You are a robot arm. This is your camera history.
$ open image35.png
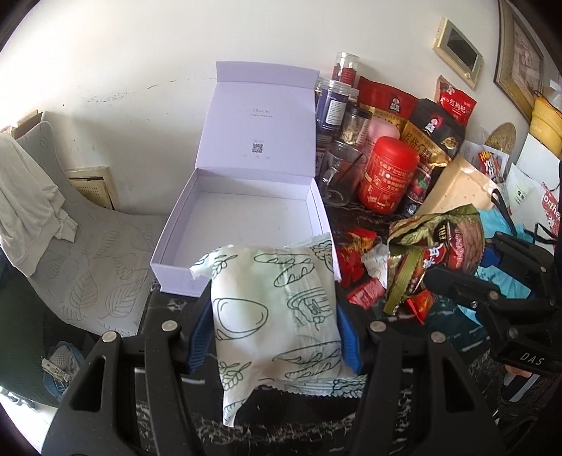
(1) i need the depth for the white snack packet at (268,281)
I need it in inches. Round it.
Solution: 4 in.
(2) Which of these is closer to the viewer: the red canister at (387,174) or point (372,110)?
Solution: The red canister at (387,174).
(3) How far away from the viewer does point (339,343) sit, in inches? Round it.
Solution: 3 in.
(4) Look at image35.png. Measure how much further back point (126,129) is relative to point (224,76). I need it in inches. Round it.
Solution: 6 in.
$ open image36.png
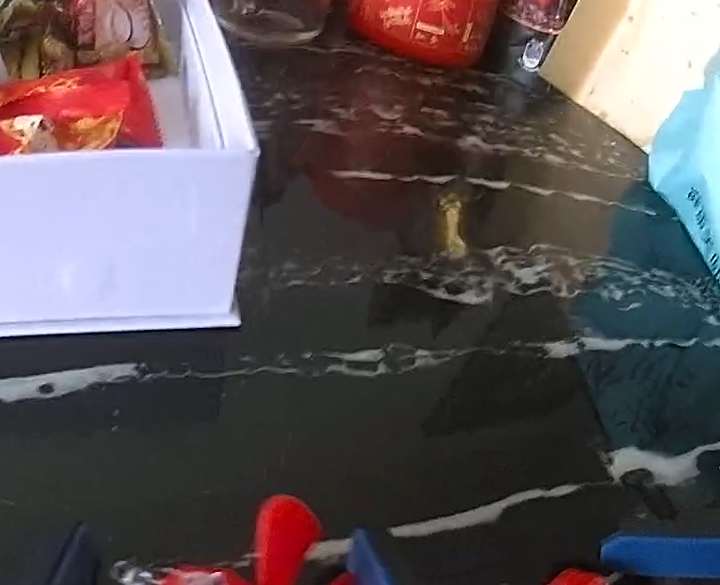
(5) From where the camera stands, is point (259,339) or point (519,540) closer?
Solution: Point (519,540).
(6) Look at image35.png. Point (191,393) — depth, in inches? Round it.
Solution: 7 in.
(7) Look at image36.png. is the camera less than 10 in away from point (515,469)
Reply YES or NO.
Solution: YES.
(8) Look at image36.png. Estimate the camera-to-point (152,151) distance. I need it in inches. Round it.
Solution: 5 in.
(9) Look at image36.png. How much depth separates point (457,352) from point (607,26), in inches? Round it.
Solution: 8 in.
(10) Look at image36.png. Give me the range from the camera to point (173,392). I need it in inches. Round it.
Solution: 6 in.
